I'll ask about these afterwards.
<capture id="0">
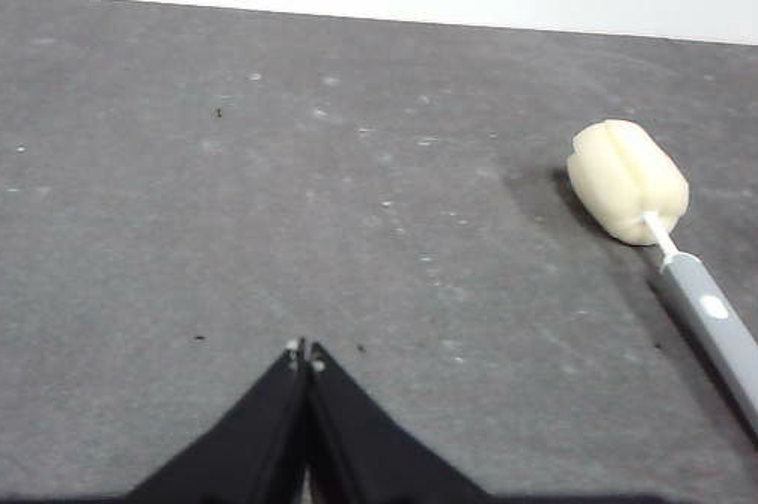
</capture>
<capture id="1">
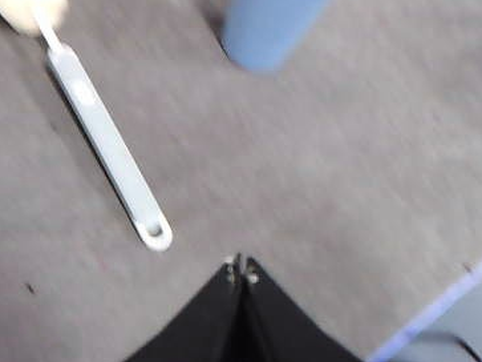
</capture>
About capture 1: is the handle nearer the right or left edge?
left
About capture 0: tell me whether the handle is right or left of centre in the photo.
right
